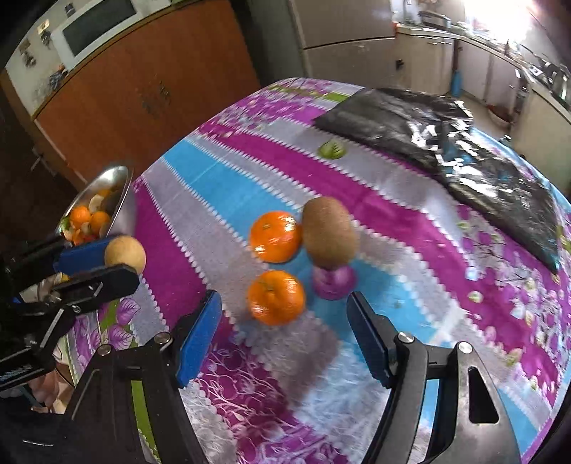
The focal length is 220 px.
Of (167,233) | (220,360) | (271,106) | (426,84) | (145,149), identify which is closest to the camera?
(220,360)

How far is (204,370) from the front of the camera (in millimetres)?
153

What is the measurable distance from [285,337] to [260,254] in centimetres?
7.2

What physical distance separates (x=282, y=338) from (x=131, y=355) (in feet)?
0.404

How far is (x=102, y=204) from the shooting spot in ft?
0.818

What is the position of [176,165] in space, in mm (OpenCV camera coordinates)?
(-194, -119, 347)

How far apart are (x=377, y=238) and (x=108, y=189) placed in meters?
0.423

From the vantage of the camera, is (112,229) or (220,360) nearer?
(220,360)

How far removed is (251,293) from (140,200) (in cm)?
30.0

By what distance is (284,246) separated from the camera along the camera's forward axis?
17.9 centimetres

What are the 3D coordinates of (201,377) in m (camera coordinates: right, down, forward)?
(-0.073, 0.126, 0.150)

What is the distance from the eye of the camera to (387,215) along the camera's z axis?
0.198 m

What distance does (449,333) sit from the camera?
0.128 m

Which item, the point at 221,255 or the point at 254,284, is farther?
the point at 221,255

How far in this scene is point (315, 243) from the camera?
0.570 ft

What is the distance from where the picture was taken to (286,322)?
153 mm

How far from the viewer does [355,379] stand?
127 mm

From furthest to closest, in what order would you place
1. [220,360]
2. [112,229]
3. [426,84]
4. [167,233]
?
[426,84]
[167,233]
[112,229]
[220,360]

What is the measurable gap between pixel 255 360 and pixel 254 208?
15.7 centimetres

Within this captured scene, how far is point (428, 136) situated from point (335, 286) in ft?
0.806

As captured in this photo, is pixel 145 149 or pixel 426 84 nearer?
pixel 145 149

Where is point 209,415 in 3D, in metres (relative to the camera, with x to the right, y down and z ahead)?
(-0.064, 0.155, 0.130)

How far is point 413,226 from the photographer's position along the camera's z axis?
0.172 m
